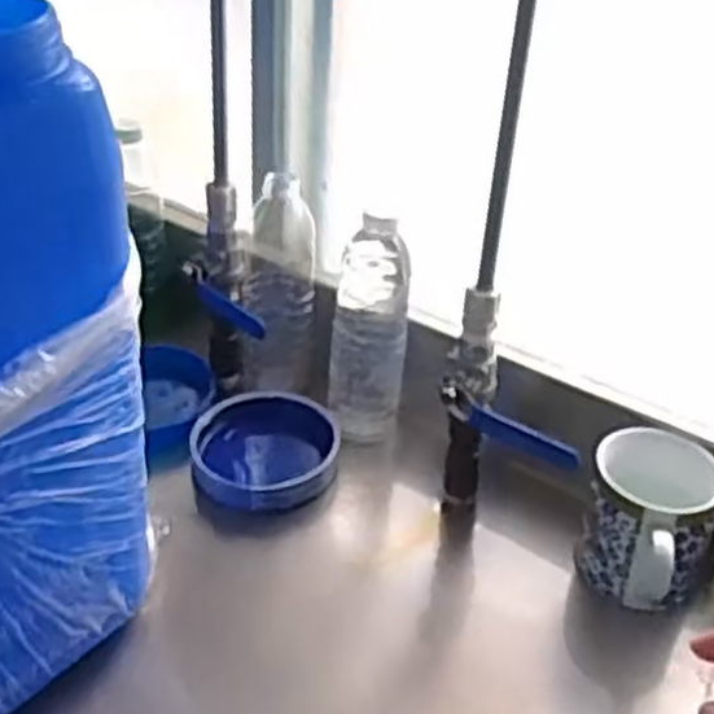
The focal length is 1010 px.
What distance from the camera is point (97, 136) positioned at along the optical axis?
1.723 feet

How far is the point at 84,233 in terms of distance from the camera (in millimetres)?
528

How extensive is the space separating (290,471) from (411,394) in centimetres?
13.2

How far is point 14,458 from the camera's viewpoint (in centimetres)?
54.1

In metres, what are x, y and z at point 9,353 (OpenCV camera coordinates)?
(-0.172, -0.002, 0.503)

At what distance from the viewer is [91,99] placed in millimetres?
520

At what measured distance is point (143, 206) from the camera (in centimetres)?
95.5

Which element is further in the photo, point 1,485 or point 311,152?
point 311,152

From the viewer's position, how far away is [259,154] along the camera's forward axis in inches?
38.26

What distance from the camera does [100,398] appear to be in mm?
581

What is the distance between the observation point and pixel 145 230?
0.963 m

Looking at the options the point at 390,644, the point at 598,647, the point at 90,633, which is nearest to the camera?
the point at 90,633

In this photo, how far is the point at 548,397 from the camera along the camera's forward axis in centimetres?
86.9

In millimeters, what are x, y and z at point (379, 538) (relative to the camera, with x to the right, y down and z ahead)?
(20, 165, 946)

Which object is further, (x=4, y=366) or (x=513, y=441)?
(x=513, y=441)

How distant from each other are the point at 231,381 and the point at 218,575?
17.0cm

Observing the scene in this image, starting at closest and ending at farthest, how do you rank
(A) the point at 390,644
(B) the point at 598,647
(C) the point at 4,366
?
(C) the point at 4,366, (B) the point at 598,647, (A) the point at 390,644

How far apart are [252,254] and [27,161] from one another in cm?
39.2

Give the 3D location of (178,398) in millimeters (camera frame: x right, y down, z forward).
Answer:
(-160, 36, 913)

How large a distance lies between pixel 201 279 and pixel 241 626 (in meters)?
0.298

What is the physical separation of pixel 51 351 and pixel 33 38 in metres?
0.163

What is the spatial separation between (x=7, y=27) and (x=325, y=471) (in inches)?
17.60
